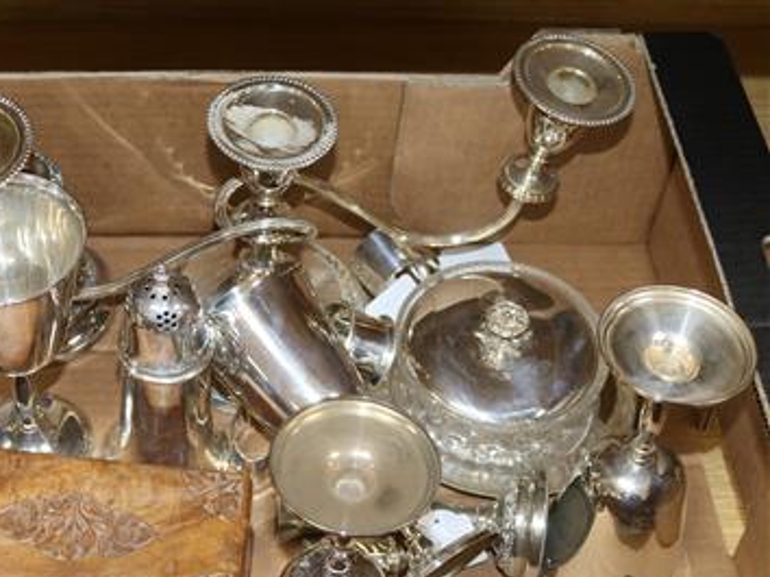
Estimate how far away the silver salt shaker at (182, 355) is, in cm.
104.8
